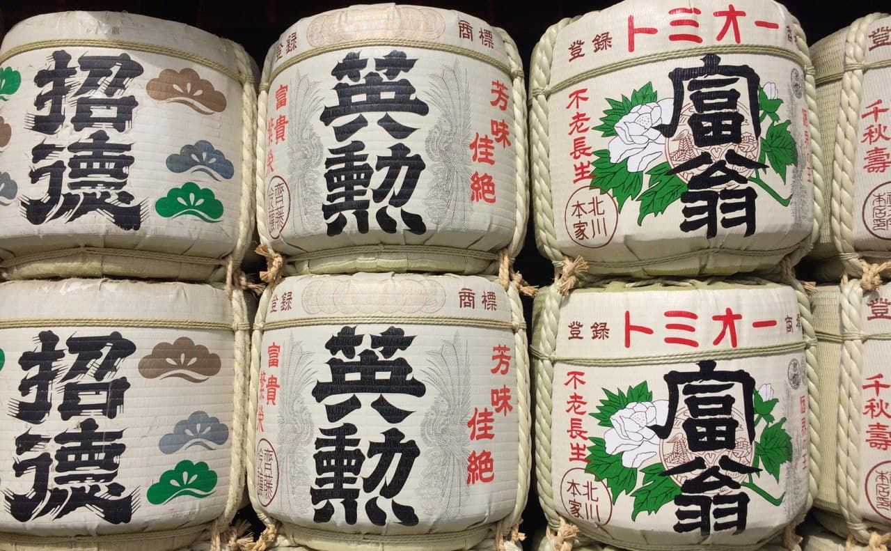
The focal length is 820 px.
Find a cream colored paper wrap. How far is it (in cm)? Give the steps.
Position in the image: (390, 410)
Edge pixels: (251, 429), (527, 394)
Apparent size = √((527 - 251)² + (429 - 394)²) = 278 px
True size ≈ 57.3 cm
Distance from the camera = focal length · true size / apparent size = 820 · 57.3 / 278 = 169.0 cm
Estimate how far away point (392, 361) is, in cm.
167.5
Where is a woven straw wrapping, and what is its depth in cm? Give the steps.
Position in the image: (433, 143)
Edge pixels: (259, 156), (524, 132)
Apparent size = √((524 - 259)² + (156 - 132)²) = 266 px
True size ≈ 56.9 cm
Distance from the camera = focal length · true size / apparent size = 820 · 56.9 / 266 = 175.4 cm
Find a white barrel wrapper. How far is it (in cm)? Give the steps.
Position in the image: (672, 413)
Edge pixels: (535, 365), (808, 461)
Apparent size = √((808 - 535)² + (461 - 365)²) = 289 px
True size ≈ 58.7 cm
Distance from the camera = focal length · true size / apparent size = 820 · 58.7 / 289 = 166.6 cm
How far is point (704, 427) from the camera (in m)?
1.634
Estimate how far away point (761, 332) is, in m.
1.681
